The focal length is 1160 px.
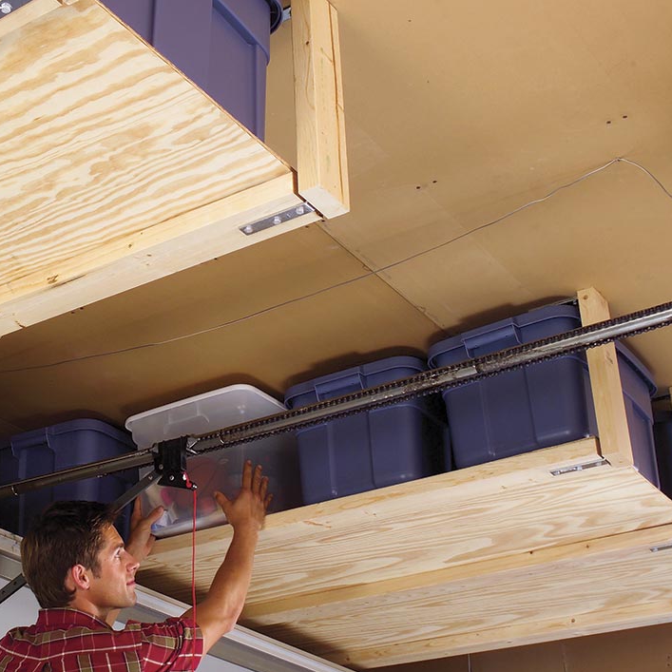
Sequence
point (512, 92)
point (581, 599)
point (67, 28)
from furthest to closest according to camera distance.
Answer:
point (581, 599), point (512, 92), point (67, 28)

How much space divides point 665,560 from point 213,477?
1216 millimetres

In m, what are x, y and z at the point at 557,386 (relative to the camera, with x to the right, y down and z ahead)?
(0.50, 0.11, 2.65)

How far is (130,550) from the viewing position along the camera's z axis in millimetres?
2800

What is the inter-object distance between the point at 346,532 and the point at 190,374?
2.03 feet

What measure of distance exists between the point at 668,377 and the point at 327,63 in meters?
1.57

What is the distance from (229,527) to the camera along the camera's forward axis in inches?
115

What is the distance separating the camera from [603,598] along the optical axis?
3404 millimetres

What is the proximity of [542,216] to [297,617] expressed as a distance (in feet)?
4.97

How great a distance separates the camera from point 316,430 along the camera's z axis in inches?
115

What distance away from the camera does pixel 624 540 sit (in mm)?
2967

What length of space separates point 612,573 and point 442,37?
67.3 inches

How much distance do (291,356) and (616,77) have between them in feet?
4.02

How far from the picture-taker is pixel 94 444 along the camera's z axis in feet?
10.5

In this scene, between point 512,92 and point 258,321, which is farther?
point 258,321

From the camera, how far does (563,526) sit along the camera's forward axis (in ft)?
9.51

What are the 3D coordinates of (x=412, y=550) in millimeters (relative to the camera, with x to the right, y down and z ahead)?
(198, 553, 3024)

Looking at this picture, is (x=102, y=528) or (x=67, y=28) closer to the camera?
(x=67, y=28)

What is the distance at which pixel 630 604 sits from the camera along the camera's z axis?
3478 millimetres

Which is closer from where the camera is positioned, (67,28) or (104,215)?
(67,28)

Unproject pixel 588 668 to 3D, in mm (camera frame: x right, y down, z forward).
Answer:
(983, 1292, 4597)

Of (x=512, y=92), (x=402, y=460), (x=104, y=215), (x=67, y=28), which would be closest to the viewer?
(x=67, y=28)

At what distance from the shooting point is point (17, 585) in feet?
8.09
